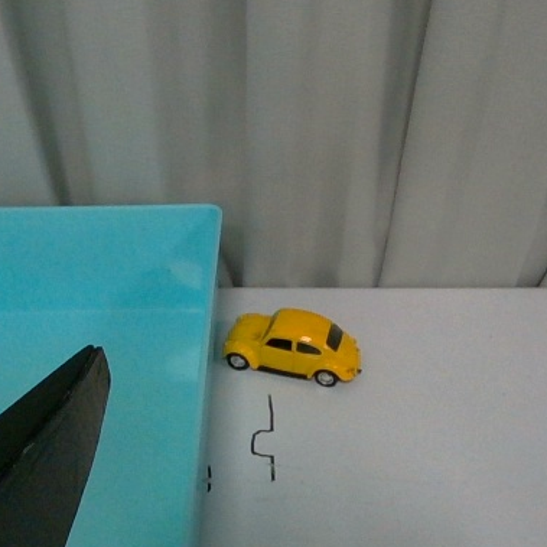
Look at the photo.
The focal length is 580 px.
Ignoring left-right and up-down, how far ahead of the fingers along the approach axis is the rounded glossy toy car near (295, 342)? Approximately 9.8 in.
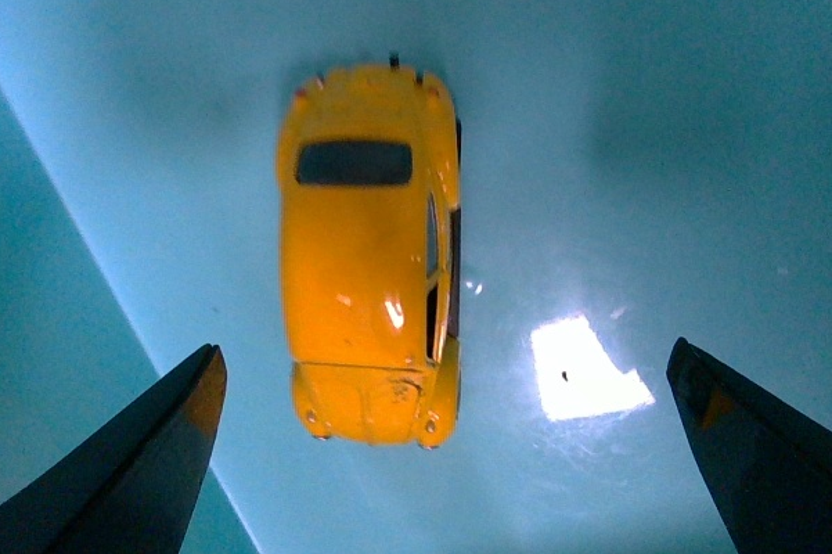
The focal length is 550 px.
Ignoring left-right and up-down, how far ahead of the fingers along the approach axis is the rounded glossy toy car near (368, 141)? Approximately 1.5 in.
